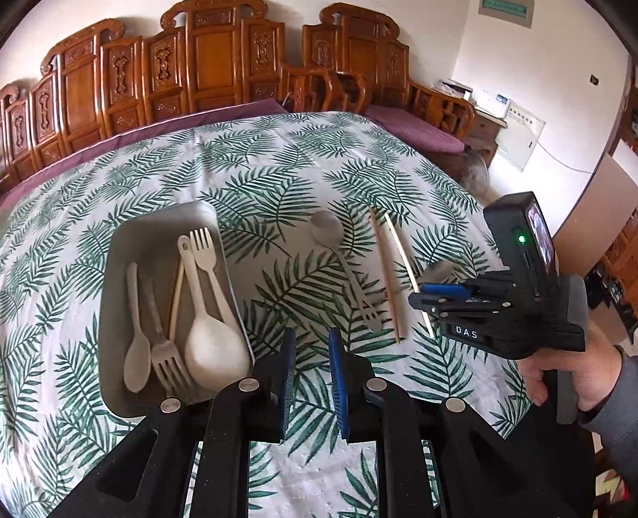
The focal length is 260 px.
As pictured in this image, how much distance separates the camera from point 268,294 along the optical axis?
0.824 ft

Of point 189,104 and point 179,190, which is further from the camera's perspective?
point 189,104

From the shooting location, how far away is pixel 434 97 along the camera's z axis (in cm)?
114.4

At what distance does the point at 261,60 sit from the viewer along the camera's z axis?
967 millimetres

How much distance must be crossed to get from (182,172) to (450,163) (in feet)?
3.875

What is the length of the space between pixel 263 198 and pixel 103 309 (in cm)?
25.7

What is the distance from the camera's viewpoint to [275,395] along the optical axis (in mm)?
75

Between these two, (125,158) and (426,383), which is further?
(125,158)

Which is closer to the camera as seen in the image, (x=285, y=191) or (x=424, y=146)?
(x=285, y=191)

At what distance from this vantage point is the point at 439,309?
0.655 feet

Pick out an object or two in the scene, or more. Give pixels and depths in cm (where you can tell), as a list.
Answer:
- white cabinet (522, 138)
- big white spoon (213, 351): 17.8 cm
- grey tray (116, 255): 20.6 cm

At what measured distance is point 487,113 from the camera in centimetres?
115.9

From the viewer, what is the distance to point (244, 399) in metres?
0.069

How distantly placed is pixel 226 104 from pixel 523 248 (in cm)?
131.2

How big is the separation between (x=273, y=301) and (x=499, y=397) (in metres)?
0.264

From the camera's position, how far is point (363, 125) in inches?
25.45

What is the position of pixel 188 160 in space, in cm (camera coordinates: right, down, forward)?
(-24.7, -19.1, 42.1)

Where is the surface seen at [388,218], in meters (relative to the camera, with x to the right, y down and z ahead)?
(0.099, -0.059, 0.357)
